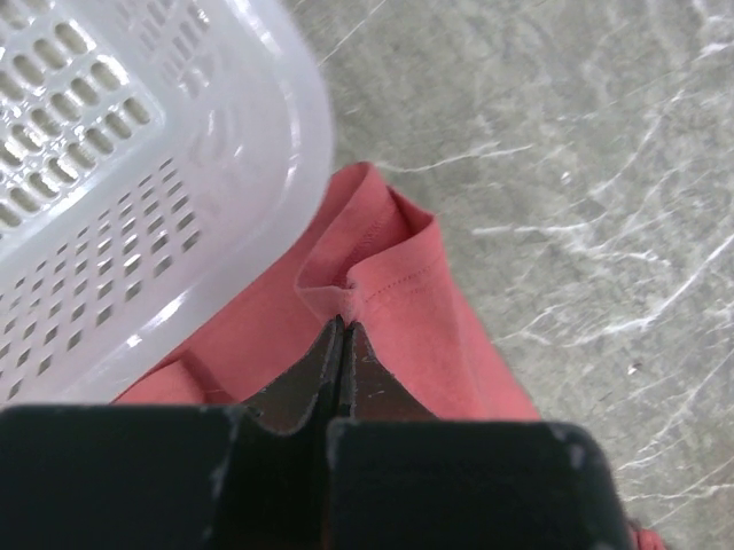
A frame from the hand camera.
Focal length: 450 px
Query: Is the point at <563, 214> farther from the camera than the point at <371, 205>, or is it the other way around?
Result: the point at <563, 214>
Query: Which one is more distant from the lens: the point at <658, 92> or the point at <418, 338>?
Result: the point at <658, 92>
Query: In this picture, how far from the camera is the point at <473, 361>? Roughly is fine. Say it as you would aloud.
Result: twenty-seven centimetres
Query: need distance the point at <418, 338> to the point at <473, 361>
Roughly is fine. Say it as you would aloud.
Result: eight centimetres
Query: Tell which is farther away: the point at <702, 383> or the point at <529, 138>.
Result: the point at <702, 383>
